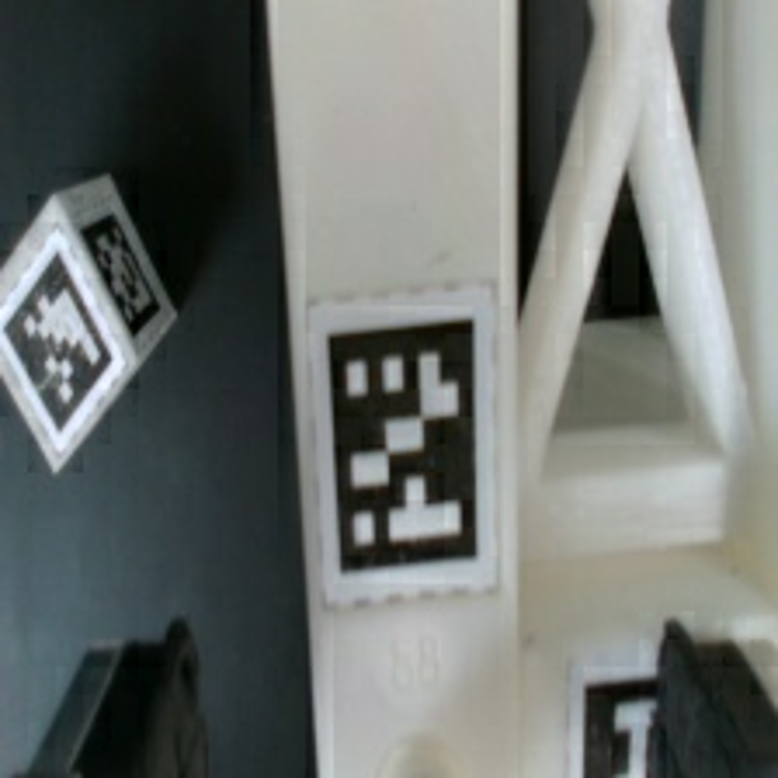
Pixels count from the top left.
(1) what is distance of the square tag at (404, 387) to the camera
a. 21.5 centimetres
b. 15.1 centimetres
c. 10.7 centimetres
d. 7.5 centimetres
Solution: d
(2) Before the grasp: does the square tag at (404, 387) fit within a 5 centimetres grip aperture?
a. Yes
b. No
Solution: a
